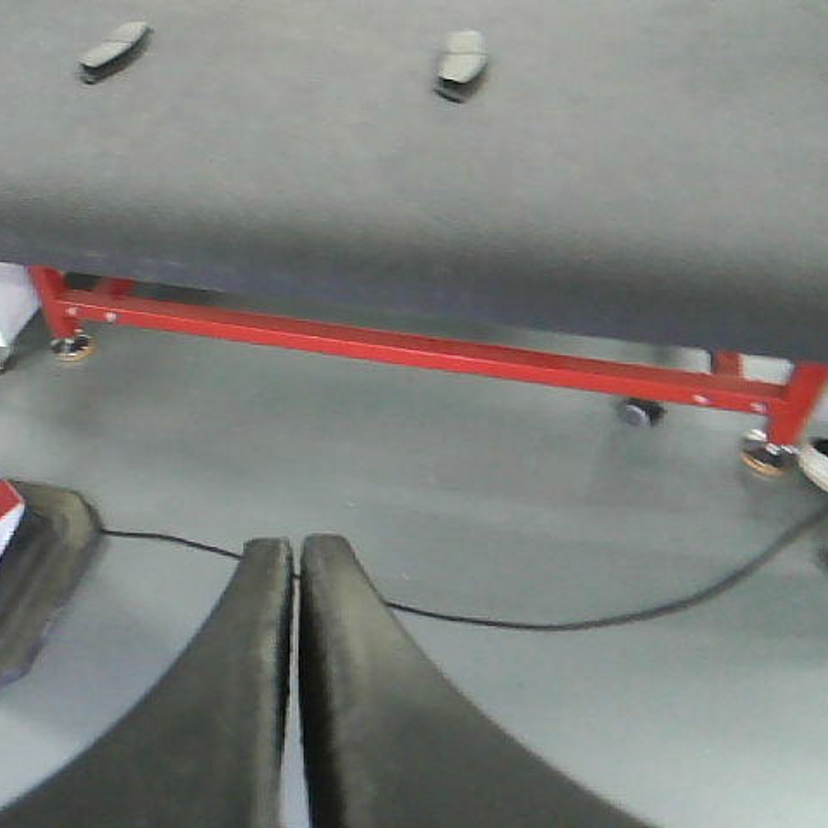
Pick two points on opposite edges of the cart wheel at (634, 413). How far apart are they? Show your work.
Real span: about 7.8 cm
Edges: (618, 413), (664, 413)
Apparent span = 664 - 618 = 46 px
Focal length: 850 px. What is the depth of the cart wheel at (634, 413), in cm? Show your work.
Distance from the camera = focal length * real span / apparent span = 850 * 7.8 / 46 = 144.1 cm
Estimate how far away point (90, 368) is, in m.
1.734
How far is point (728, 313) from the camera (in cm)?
53.4
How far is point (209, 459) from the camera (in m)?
1.528
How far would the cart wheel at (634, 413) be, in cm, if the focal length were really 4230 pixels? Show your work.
Distance from the camera = focal length * real span / apparent span = 4230 * 7.8 / 46 = 717.3 cm
